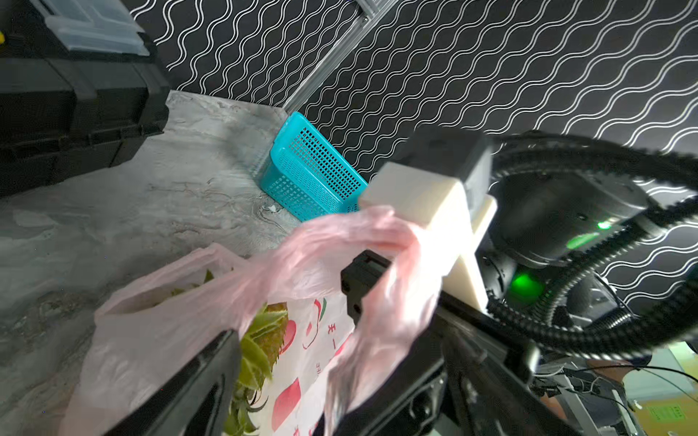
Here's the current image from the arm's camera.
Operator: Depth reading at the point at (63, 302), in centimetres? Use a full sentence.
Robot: The distance between the lens and the point at (63, 302) is 26.7 centimetres.
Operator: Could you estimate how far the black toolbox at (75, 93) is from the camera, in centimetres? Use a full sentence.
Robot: Seen from the camera, the black toolbox at (75, 93) lies at a depth of 22.3 centimetres.
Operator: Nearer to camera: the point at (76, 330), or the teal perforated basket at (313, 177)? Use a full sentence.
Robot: Out of the point at (76, 330) and the teal perforated basket at (313, 177), closest to the camera is the point at (76, 330).
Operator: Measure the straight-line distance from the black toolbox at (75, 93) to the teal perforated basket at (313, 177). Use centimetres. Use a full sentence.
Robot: The direct distance between the black toolbox at (75, 93) and the teal perforated basket at (313, 177) works out to 57.0 centimetres.
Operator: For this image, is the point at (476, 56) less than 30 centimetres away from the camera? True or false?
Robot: False.
